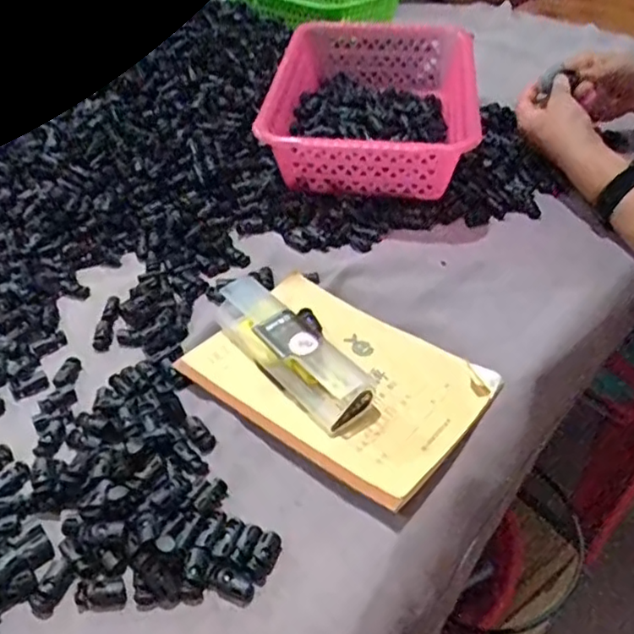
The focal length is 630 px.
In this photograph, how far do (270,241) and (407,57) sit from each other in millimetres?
346

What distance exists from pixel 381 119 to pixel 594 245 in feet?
0.81

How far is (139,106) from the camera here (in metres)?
0.69

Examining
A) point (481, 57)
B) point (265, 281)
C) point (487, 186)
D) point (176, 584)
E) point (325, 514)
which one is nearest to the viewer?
point (176, 584)

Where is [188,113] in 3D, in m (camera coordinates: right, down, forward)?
(-0.138, -0.219, 0.677)

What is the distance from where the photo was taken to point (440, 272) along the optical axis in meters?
0.56

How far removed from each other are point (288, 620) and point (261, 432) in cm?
13.0

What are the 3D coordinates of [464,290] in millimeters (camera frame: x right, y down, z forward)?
(128, -23, 546)

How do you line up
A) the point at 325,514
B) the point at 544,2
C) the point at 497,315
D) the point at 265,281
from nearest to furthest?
the point at 325,514 → the point at 497,315 → the point at 265,281 → the point at 544,2

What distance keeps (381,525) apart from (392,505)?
19 mm

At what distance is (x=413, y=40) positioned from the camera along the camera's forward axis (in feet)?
2.54

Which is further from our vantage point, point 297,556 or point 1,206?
point 1,206

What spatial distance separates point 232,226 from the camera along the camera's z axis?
0.62 m

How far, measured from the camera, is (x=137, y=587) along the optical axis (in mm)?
364

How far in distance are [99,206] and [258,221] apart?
0.538ft

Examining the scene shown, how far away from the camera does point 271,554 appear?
0.38 meters

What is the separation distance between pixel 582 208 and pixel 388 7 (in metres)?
0.60

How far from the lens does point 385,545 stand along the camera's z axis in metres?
0.39

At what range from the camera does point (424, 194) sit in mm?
626

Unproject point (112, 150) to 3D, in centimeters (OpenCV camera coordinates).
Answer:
(-21.7, -17.7, 66.6)

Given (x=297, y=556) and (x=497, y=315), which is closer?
(x=297, y=556)

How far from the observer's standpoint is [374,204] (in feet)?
2.05

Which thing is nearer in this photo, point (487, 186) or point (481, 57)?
point (487, 186)
